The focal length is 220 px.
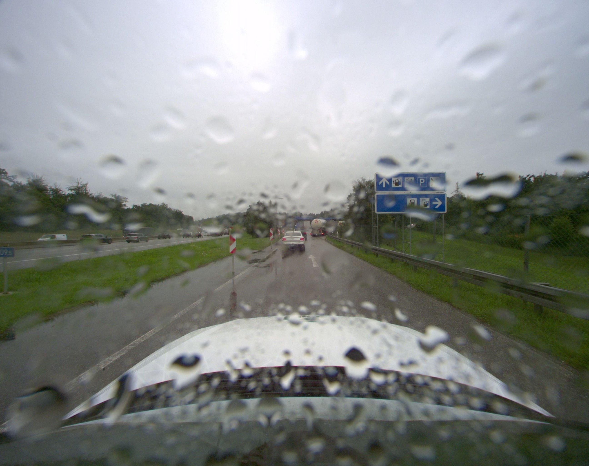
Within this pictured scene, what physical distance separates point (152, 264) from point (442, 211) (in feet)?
55.7

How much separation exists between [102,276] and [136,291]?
307 cm

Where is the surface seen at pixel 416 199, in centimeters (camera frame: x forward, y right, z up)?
(1388, 744, 198)

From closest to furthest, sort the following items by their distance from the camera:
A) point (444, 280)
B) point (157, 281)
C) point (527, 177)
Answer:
1. point (444, 280)
2. point (157, 281)
3. point (527, 177)

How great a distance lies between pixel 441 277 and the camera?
644 cm

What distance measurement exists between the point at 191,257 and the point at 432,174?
15851 millimetres

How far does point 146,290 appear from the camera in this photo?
22.0 feet

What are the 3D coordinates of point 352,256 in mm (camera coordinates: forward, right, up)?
(13109, 3180, -1432)

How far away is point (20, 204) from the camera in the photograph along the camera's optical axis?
62972 mm

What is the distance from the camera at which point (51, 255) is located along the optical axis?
20.5 feet

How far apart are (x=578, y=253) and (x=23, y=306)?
2284 inches

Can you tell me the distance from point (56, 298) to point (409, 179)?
1604 cm

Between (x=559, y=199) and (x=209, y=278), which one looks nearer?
(x=209, y=278)

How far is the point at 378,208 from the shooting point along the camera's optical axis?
14.0 meters

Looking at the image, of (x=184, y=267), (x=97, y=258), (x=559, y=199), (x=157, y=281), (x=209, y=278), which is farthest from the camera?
(x=559, y=199)

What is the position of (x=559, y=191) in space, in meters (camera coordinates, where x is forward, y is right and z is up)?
(55.24, 65.42, 9.81)

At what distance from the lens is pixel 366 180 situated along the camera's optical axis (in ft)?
46.4

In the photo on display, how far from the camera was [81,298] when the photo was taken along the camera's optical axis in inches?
199

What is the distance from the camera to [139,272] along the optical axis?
335 inches

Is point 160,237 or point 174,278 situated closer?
point 174,278

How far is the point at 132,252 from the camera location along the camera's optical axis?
1420 cm

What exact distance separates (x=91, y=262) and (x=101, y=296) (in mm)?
6450

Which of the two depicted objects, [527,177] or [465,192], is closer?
[465,192]
